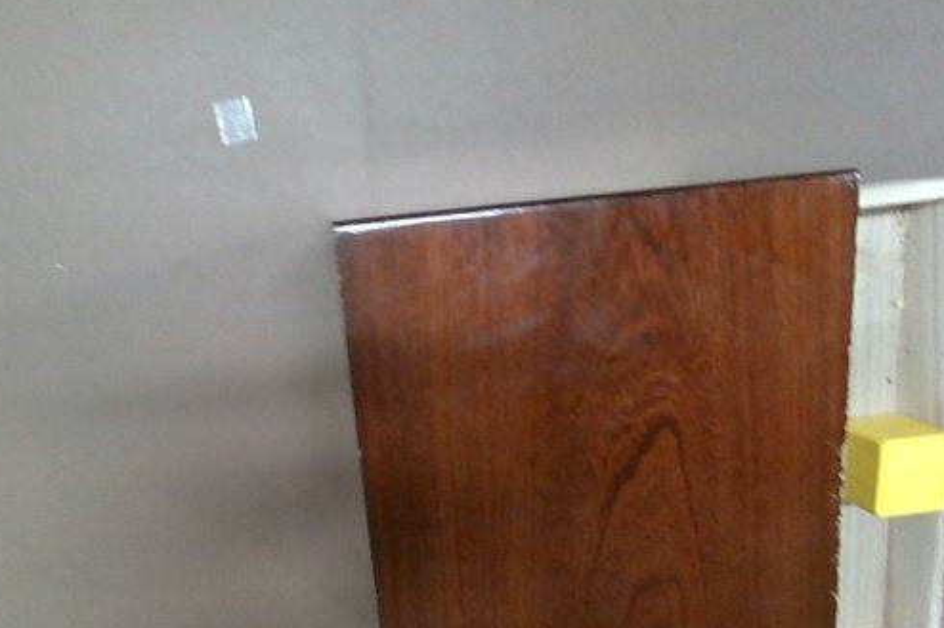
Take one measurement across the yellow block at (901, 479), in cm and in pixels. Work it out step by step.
Actual size ≈ 6.2 cm
Edge pixels: (901, 417), (901, 514)
Size in pixels = 514 - 417 = 97 px
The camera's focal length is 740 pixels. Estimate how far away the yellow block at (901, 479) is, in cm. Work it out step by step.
Distance = focal length · actual size / size in pixels = 740 · 6.2 / 97 = 47.3 cm
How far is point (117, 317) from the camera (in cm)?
55.6
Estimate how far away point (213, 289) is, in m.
0.556
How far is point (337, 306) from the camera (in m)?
0.565
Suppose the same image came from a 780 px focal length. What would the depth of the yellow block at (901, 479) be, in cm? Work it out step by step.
Distance = focal length · actual size / size in pixels = 780 · 6.2 / 97 = 49.9 cm
